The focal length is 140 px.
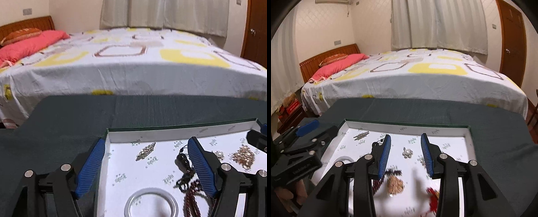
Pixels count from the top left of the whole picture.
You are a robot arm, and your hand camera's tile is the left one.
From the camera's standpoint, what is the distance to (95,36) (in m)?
1.091

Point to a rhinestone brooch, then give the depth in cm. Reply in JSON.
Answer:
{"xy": [146, 150], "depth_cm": 23.3}

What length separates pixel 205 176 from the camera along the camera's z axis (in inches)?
2.85

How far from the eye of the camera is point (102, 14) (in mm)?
1470

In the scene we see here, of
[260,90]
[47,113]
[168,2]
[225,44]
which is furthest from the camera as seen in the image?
[225,44]

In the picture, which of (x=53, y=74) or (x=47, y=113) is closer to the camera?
(x=47, y=113)

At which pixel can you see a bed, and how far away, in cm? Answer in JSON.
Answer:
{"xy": [124, 66], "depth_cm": 42.2}

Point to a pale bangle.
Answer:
[151,210]

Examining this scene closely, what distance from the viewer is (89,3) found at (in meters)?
1.408

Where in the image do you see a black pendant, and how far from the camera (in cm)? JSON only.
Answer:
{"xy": [181, 160], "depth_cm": 19.8}

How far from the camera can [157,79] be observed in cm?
41.8

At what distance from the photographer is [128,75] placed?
1.398 feet

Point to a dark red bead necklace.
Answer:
[194, 207]

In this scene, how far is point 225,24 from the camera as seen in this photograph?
1.303 meters

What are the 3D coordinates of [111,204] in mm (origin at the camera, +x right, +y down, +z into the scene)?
(-33, 132, 159)

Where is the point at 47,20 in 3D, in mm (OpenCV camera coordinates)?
(-1293, -1245, 1422)

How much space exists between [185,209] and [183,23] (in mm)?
1793

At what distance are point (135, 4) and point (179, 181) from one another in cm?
176.4

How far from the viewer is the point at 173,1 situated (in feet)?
4.132

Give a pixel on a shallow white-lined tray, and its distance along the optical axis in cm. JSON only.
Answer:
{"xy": [169, 133], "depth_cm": 23.8}

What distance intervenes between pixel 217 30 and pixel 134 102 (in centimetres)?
177.0

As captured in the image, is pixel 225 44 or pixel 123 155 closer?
pixel 123 155

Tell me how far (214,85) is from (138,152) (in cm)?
34.2
